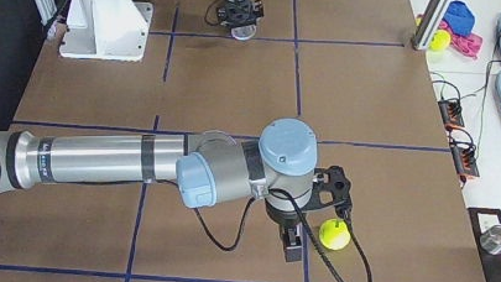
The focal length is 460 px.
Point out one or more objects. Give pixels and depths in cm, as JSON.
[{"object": "pink cloth", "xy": [470, 45], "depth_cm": 157.1}, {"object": "blue cloth", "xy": [459, 17], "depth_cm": 166.1}, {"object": "orange black power strip", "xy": [464, 155], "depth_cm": 128.6}, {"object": "yellow tennis ball by post", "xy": [441, 40], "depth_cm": 154.7}, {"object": "silver metal cup", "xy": [495, 239], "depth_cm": 107.8}]
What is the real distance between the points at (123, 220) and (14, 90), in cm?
66.2
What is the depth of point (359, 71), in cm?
139.1
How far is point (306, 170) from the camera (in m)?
0.609
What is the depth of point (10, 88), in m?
1.446
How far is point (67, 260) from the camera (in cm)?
104.3
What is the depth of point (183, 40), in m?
1.460
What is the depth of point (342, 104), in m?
1.310
